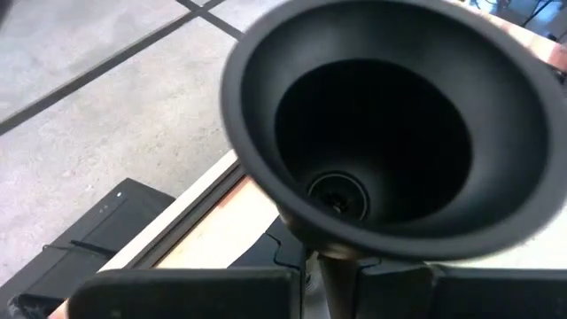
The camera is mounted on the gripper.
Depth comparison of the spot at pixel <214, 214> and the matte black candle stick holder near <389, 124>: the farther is the spot at pixel <214, 214>.
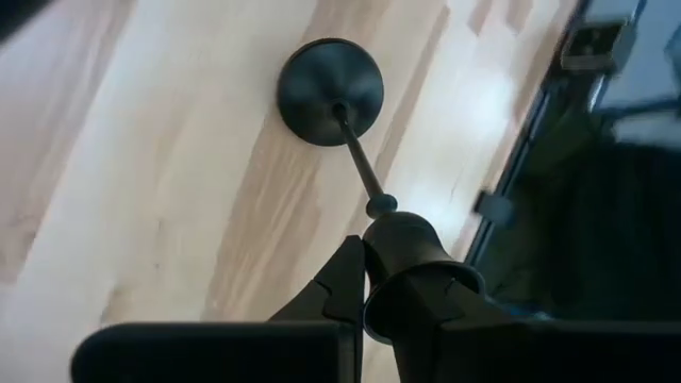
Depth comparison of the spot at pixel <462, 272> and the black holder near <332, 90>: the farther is the black holder near <332, 90>.
